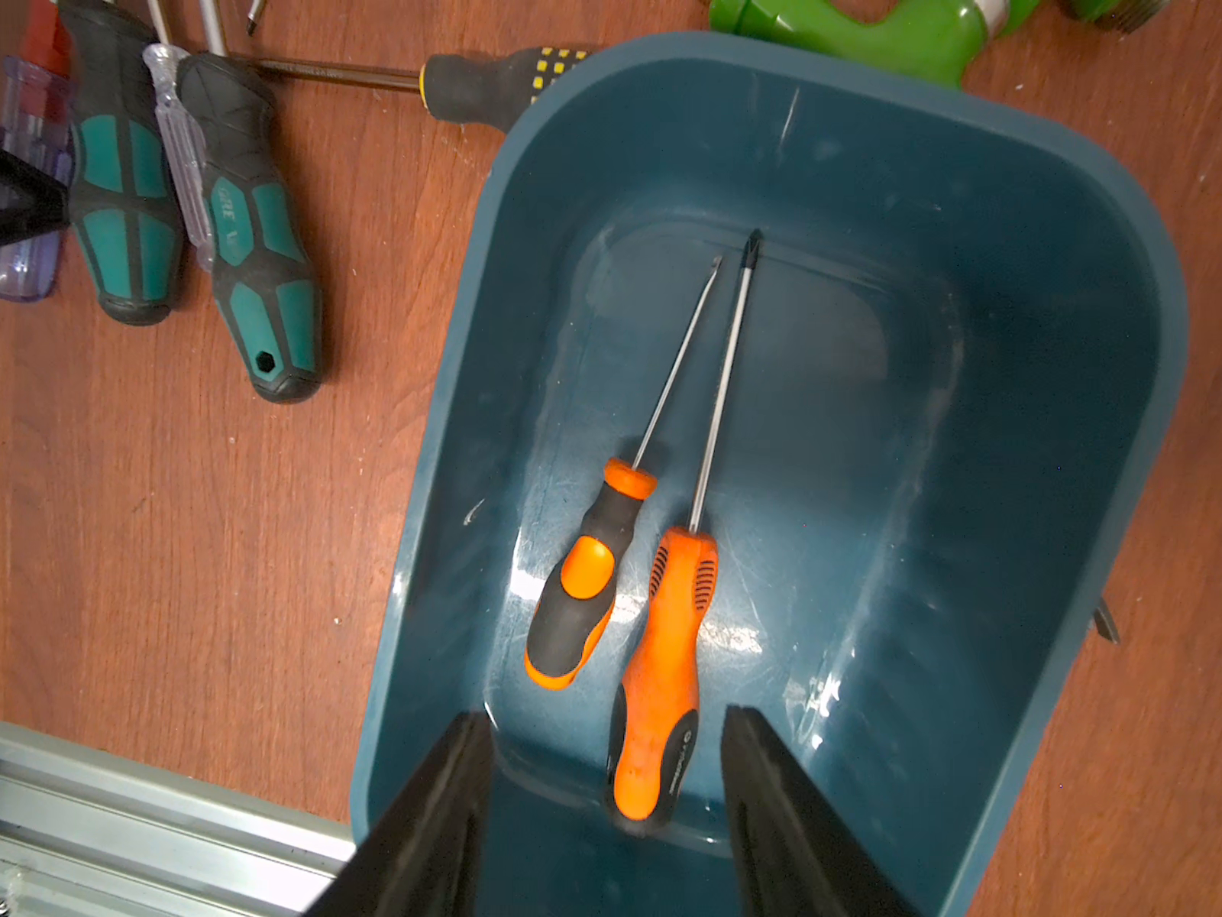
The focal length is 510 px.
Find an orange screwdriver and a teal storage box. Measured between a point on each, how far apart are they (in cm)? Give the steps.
Orange screwdriver: pixel (658, 695), depth: about 17.2 cm
Teal storage box: pixel (958, 371), depth: about 17.1 cm
Difference across the image: about 14.2 cm
Depth difference = 17.2 - 17.1 = 0.1 cm
Total distance = sqrt(difference across the image^2 + depth difference^2) = sqrt(14.2^2 + 0.1^2) = 14.2 cm
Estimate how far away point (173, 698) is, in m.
0.226
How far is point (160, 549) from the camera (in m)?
0.218
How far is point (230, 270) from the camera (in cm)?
17.2
